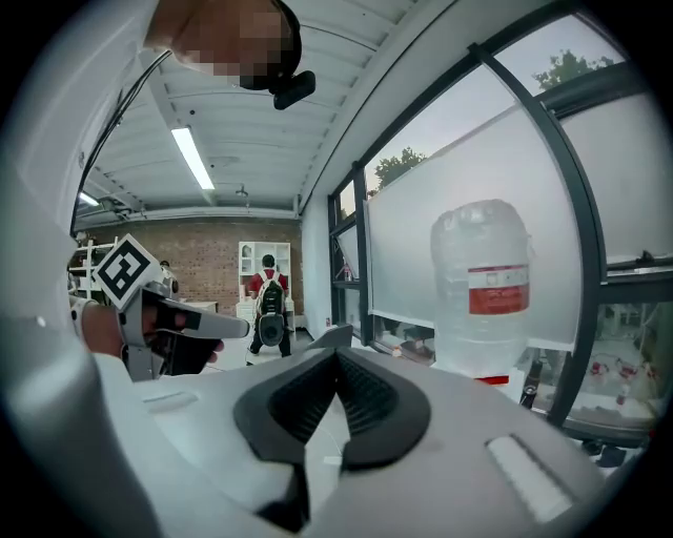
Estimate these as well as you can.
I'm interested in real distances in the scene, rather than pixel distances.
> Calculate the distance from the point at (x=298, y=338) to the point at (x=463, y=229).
311.4 centimetres
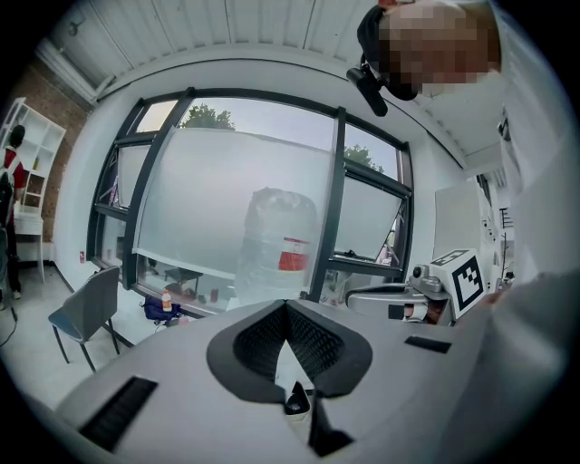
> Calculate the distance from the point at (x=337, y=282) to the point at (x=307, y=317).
123.4 centimetres
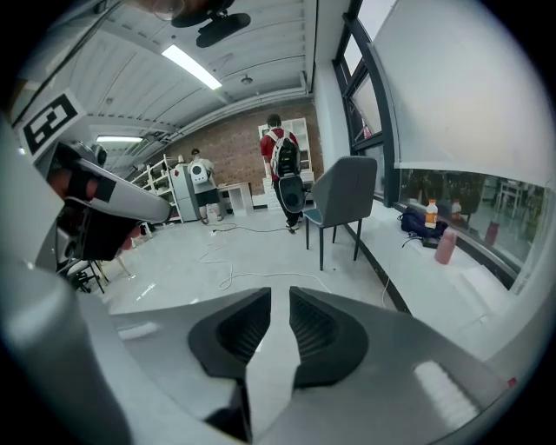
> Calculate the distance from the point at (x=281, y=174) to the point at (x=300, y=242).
84.5 centimetres
